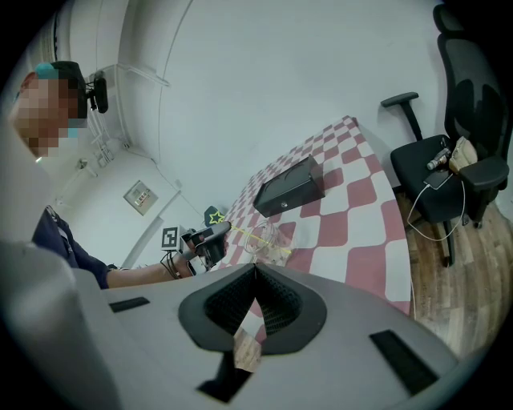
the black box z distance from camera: 30.9 cm
